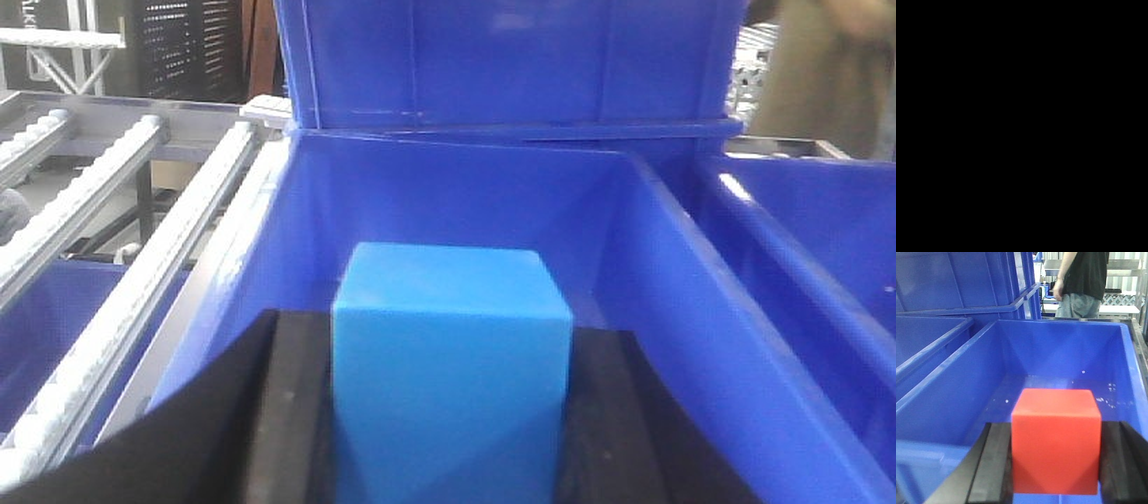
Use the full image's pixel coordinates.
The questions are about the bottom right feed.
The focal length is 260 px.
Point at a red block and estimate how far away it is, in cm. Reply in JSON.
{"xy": [1056, 441], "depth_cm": 10.1}
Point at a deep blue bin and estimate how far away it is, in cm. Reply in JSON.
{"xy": [966, 388], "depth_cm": 53.8}
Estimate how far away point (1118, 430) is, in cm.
10.3
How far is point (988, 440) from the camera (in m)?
0.10
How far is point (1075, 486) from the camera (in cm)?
11.0
